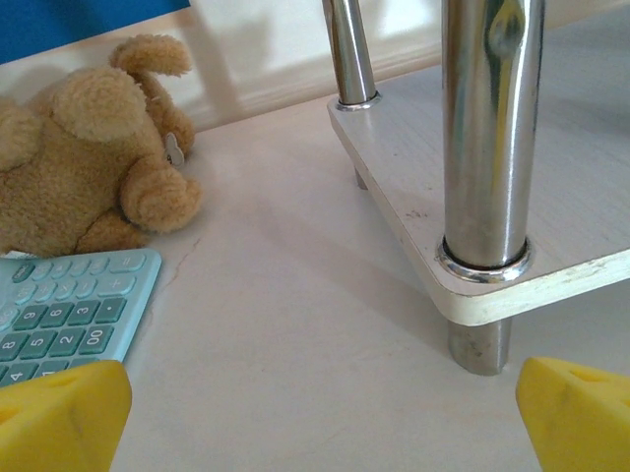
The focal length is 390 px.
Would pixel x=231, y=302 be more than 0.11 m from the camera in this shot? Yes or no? yes
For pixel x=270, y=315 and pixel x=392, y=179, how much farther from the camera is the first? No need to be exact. Around 0.04 m, I think.
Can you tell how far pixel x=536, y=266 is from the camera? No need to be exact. Maybe 0.12 m.
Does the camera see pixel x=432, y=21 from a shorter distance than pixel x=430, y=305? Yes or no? no
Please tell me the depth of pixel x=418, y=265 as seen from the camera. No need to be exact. Somewhere near 0.14 m.
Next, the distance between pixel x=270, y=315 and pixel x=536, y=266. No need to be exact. The distance is about 0.14 m.
